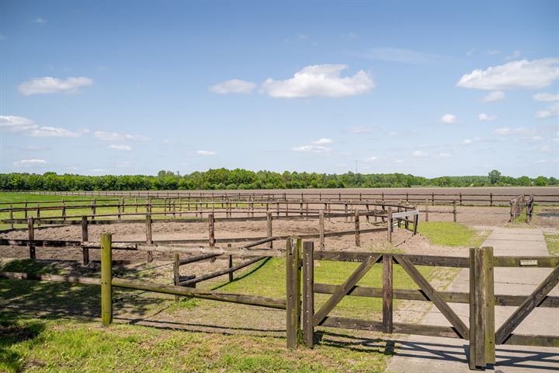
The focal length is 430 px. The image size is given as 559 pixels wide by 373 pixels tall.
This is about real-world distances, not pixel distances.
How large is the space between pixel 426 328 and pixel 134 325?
433 cm

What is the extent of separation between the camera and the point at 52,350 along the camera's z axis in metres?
5.56

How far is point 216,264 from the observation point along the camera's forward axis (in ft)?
40.8

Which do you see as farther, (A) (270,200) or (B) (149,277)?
(A) (270,200)

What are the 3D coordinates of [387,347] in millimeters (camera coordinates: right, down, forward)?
(1435, 2149, 5762)

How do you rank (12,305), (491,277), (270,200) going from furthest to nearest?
1. (270,200)
2. (12,305)
3. (491,277)

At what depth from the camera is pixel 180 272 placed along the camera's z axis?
452 inches

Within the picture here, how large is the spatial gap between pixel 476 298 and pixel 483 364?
0.73 meters

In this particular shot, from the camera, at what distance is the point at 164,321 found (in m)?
7.15

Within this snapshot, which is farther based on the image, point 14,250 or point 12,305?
point 14,250

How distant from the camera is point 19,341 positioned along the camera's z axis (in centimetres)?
584

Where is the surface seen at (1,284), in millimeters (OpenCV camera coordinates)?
(-6415, 2264, 9953)

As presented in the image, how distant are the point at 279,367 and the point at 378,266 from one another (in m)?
7.79

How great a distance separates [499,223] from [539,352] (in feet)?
73.3

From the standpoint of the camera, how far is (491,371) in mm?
4922

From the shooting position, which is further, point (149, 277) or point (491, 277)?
point (149, 277)

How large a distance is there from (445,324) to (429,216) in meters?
26.3

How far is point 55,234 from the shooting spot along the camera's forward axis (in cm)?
1830

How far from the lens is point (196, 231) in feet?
66.4

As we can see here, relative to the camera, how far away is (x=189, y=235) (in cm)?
1908

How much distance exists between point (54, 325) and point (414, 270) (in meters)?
5.42

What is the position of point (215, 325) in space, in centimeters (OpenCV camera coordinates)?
(-102, 222, 687)

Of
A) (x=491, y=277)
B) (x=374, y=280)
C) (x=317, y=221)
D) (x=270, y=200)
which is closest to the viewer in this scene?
(x=491, y=277)
